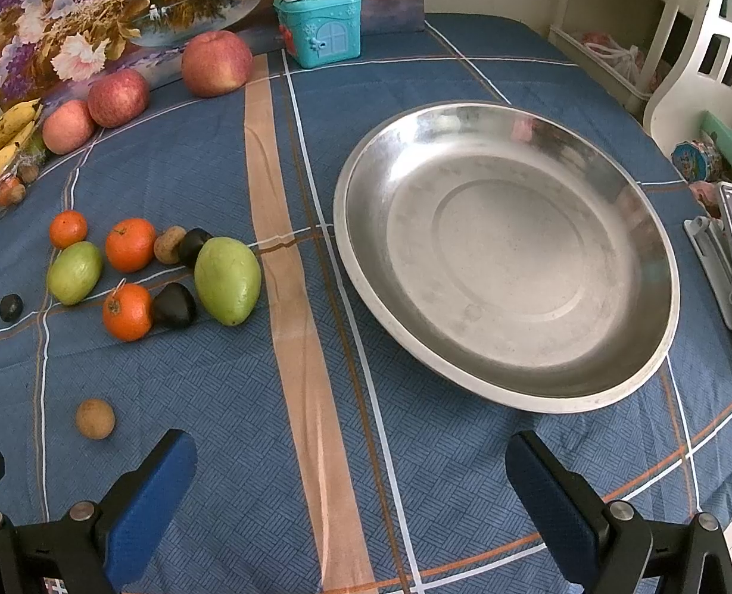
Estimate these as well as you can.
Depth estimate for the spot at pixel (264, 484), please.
The spot at pixel (264, 484) sits about 0.167 m away.
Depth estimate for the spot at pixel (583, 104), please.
The spot at pixel (583, 104) sits about 0.323 m away.
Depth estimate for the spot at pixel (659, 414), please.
The spot at pixel (659, 414) sits about 0.173 m away.
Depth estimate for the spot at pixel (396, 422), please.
The spot at pixel (396, 422) sits about 0.182 m away.
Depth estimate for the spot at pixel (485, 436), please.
The spot at pixel (485, 436) sits about 0.177 m away.
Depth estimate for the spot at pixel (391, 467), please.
The spot at pixel (391, 467) sits about 0.171 m away.
